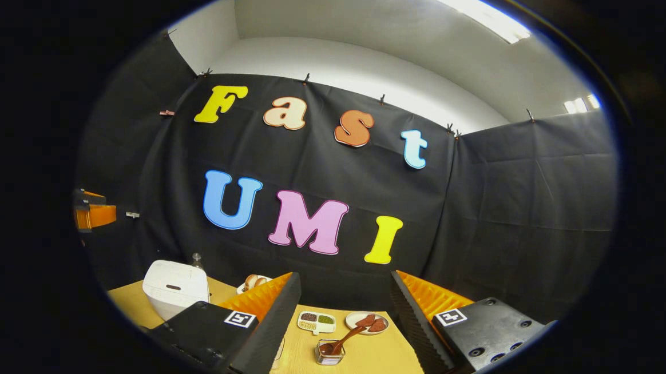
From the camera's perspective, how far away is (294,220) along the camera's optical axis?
2.817 ft

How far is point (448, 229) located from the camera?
35.23 inches

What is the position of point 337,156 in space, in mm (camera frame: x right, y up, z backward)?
(22, 179, -948)

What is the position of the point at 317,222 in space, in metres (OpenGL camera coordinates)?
(-0.075, -0.193, -0.869)

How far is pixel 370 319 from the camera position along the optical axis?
2.021 feet

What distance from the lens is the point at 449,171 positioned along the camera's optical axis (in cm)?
103.8

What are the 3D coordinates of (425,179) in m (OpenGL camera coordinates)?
(0.555, 0.052, -0.994)

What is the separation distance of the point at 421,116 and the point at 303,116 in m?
0.80

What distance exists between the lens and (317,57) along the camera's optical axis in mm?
1193

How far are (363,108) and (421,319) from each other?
1.19 meters

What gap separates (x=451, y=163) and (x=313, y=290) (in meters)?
1.25

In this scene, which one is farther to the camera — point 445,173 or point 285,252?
point 445,173

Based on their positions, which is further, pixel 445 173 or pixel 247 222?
pixel 445 173

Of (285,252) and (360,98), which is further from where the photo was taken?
(360,98)

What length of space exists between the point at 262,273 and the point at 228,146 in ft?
2.59

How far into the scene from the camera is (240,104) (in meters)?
0.90

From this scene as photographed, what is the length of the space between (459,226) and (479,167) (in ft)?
1.40

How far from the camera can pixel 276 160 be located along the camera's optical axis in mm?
908

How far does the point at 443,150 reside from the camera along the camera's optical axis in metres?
1.06

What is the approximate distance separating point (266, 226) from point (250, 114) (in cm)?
72.7

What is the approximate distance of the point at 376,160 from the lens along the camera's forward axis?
97.5 centimetres
